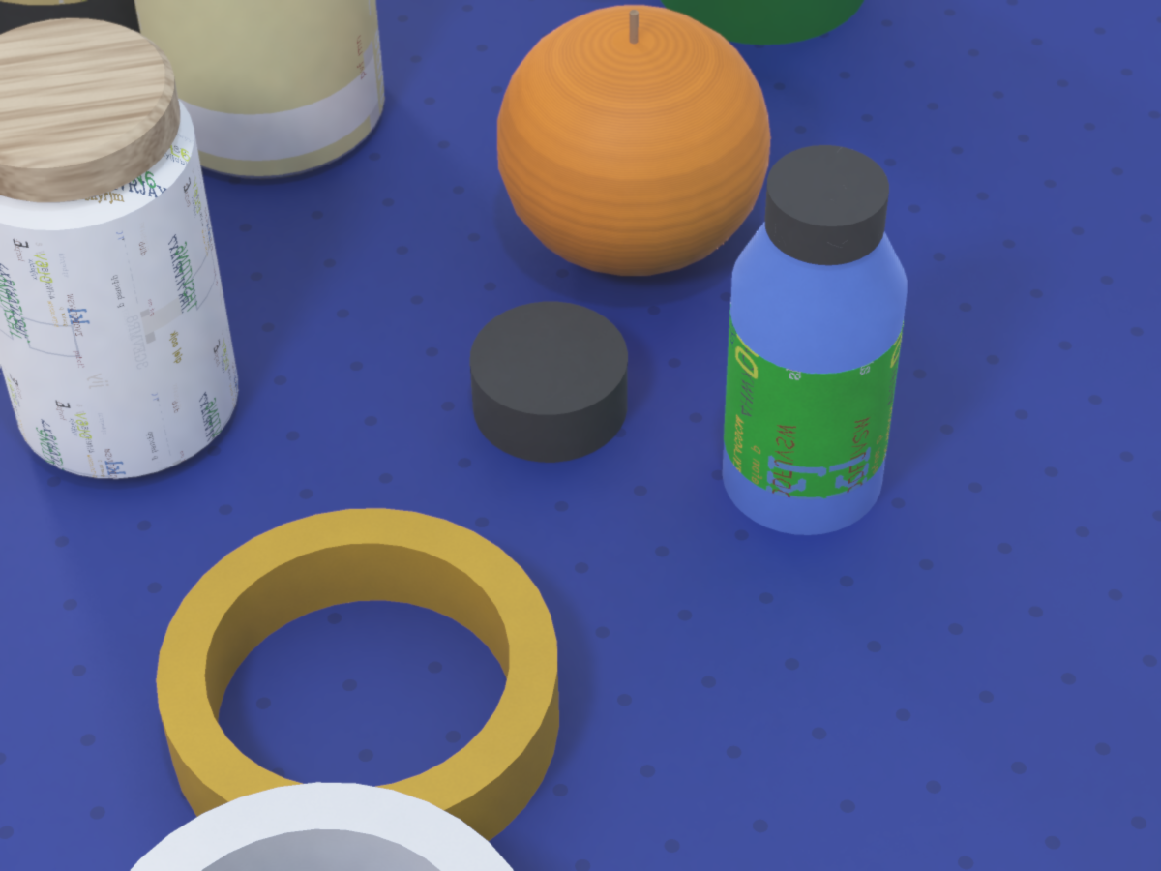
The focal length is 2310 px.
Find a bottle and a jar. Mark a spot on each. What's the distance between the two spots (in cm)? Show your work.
Bottle: pixel (814, 346), depth ≈ 57.8 cm
Jar: pixel (106, 255), depth ≈ 58.2 cm
Difference across the image ≈ 17.9 cm
Depth difference = 58.2 - 57.8 = 0.4 cm
Distance = sqrt(difference across the image^2 + depth difference^2) = sqrt(17.9^2 + 0.4^2) = 17.9 cm
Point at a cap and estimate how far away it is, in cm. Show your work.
Pixel: (550, 381)
Edge pixels: (471, 382), (627, 382)
Size in pixels = 627 - 471 = 156 px
Physical size ≈ 4.4 cm
Depth = focal length * physical size / size in pixels = 2310 * 4.4 / 156 = 65.2 cm
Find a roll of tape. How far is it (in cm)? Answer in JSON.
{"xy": [355, 572], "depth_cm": 61.0}
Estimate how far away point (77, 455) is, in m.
0.636
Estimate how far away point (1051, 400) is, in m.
0.665
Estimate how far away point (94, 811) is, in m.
0.575
